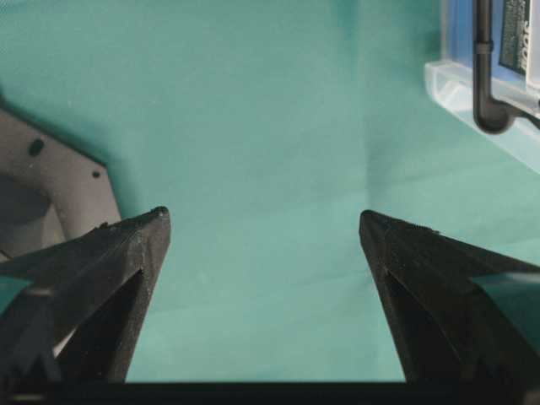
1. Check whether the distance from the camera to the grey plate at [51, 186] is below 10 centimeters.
No
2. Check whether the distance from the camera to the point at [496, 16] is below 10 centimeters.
No
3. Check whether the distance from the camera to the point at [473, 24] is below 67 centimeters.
Yes
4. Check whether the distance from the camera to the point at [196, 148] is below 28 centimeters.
No
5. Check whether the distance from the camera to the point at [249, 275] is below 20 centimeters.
No
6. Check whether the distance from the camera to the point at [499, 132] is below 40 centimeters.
Yes
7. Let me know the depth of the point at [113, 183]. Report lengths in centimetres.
The point at [113, 183] sits about 38 centimeters away.
